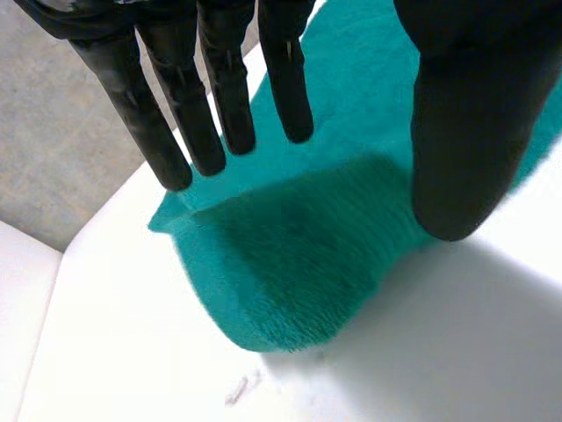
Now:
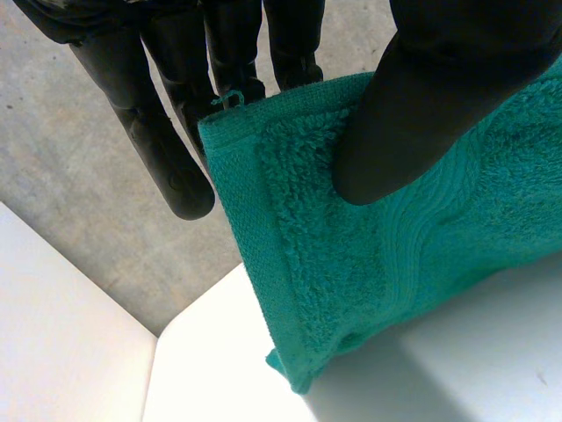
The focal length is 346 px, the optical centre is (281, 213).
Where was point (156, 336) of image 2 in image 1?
[61, 251]
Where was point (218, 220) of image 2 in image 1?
[106, 119]
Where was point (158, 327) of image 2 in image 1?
[62, 243]
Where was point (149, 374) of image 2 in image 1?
[52, 286]
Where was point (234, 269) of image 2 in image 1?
[135, 172]
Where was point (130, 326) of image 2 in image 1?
[24, 244]
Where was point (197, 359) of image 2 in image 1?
[94, 258]
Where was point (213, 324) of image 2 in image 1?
[112, 225]
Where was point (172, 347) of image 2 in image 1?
[74, 257]
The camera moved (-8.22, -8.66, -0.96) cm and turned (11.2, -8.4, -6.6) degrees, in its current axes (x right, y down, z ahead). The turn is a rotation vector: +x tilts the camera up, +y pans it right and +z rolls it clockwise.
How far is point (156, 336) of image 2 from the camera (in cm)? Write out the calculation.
Same point in image 1: (61, 251)
Lens distortion: small
Corrected for the turn = (61, 251) rotated by (-11.2, 8.4, 6.6) degrees = (114, 294)
Disparity in x = 114 - 156 = -42 px
Pixels from centre = 114 - 281 = -167 px
Depth = (focal length * move right - pixels from centre * move ahead) / disparity = (346 * (-8.22) - (-167) * (-0.96)) / (-42) = (-2844.12 - 160.32) / (-42) = -3004.44 / (-42) = 71.5 cm
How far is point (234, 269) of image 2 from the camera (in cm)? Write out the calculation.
Same point in image 1: (135, 172)
Lens distortion: small
Corrected for the turn = (135, 172) rotated by (-11.2, 8.4, 6.6) degrees = (194, 227)
Disparity in y = 227 - 269 = -42 px
Pixels from centre = 227 - 213 = 14 px
Depth = (focal length * move down - pixels from centre * move ahead) / disparity = (346 * (-8.66) - 14 * (-0.96)) / (-42) = (-2996.36 - (-13.44)) / (-42) = -2982.92 / (-42) = 71.0 cm
